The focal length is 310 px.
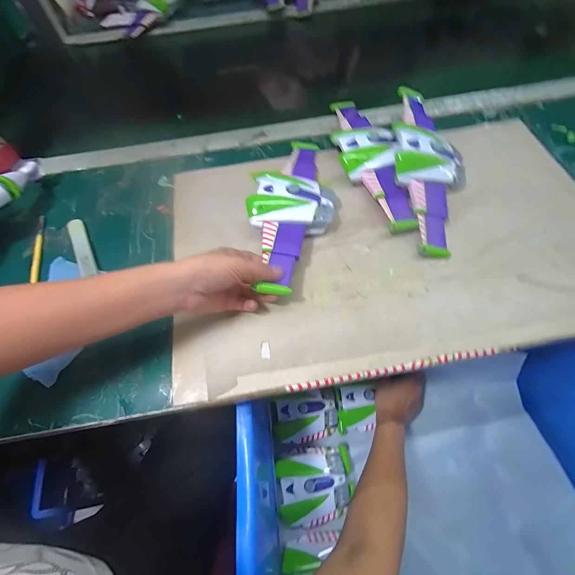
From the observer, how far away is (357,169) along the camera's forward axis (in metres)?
0.439

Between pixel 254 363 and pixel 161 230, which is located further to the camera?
pixel 161 230

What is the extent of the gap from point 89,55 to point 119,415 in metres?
0.860

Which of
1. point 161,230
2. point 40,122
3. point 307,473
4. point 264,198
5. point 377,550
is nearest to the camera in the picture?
point 377,550

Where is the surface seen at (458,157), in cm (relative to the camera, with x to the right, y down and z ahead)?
(23.4, -17.9, 43.1)

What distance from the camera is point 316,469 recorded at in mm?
497

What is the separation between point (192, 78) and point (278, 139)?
18.72 inches

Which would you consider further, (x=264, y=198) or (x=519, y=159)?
(x=519, y=159)

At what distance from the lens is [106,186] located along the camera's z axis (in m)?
0.487

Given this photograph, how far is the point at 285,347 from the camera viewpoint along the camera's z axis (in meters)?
0.342

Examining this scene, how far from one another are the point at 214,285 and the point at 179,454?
0.928 ft

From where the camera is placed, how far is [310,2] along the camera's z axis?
0.722 m

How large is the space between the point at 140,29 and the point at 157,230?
0.583 m

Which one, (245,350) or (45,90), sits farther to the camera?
(45,90)

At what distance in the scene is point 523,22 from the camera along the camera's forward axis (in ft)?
2.624

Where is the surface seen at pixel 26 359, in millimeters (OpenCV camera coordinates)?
(-206, 57, 248)

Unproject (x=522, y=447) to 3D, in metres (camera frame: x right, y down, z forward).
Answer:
(0.379, 0.259, 0.506)

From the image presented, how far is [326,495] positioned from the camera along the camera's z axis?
47.5 centimetres

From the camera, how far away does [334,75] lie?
3.770ft

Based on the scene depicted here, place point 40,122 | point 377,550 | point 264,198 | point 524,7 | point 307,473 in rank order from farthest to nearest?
point 524,7, point 40,122, point 307,473, point 264,198, point 377,550

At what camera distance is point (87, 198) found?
18.64 inches

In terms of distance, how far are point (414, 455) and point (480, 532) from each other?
125 mm

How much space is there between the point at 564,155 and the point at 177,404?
63.7 centimetres
